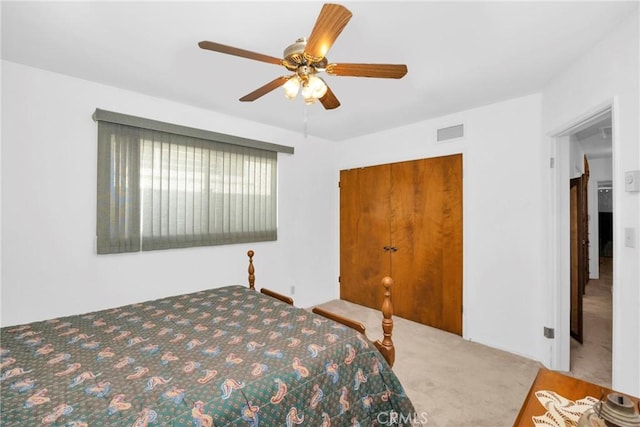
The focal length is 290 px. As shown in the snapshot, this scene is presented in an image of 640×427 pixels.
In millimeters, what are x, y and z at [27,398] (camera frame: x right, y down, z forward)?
(-1099, 695, 1093)

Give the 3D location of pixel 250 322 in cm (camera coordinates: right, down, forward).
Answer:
(-44, 69, 183)

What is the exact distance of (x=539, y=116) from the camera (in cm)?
268

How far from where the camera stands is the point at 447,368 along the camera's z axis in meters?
2.53

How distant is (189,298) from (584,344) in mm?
3820

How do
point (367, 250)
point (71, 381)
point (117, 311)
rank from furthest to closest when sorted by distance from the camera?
1. point (367, 250)
2. point (117, 311)
3. point (71, 381)

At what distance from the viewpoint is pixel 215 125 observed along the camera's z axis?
320 centimetres

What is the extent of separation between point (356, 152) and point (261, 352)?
3.31m

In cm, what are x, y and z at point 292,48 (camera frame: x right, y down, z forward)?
(-13, -80, 142)

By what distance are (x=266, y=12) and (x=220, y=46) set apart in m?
0.45

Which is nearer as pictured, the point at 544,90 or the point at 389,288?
the point at 389,288

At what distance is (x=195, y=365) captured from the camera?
4.37 ft

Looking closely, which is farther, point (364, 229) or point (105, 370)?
point (364, 229)

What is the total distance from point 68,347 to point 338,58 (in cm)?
236

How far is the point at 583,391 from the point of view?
1023 mm

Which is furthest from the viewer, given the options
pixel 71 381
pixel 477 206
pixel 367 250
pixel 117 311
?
pixel 367 250

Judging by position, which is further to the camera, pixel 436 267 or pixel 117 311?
pixel 436 267

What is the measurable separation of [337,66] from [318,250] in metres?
3.04

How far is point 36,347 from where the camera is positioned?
58.7 inches

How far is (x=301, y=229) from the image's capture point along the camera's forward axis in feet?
13.2

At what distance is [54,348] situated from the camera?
1.48m

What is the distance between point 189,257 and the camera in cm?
301

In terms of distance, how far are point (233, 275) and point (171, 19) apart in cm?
247
